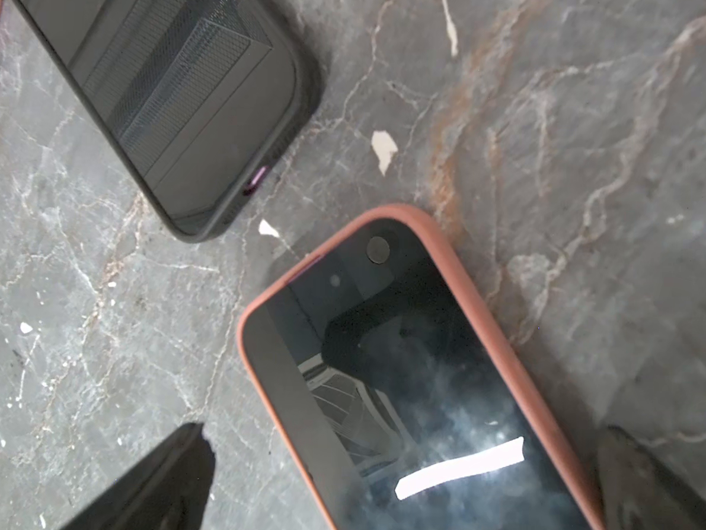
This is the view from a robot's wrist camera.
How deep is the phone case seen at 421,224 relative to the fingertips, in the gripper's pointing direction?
26 millimetres.

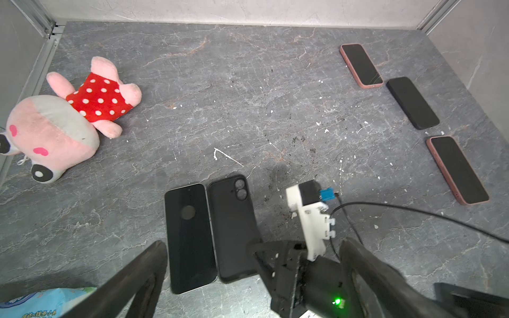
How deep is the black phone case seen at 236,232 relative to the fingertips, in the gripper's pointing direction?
151 millimetres.

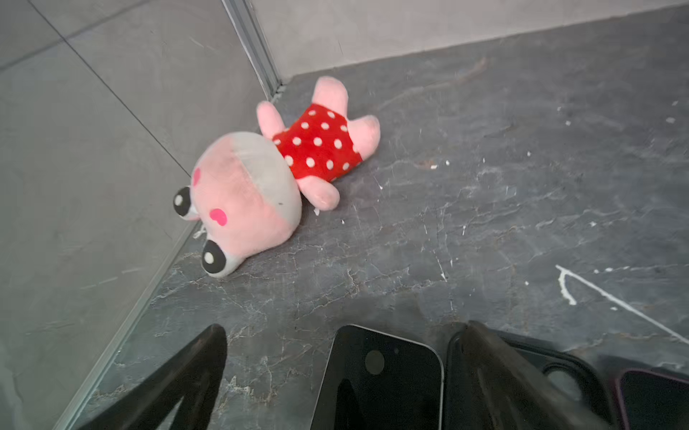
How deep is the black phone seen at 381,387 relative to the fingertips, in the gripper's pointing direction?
23 millimetres.

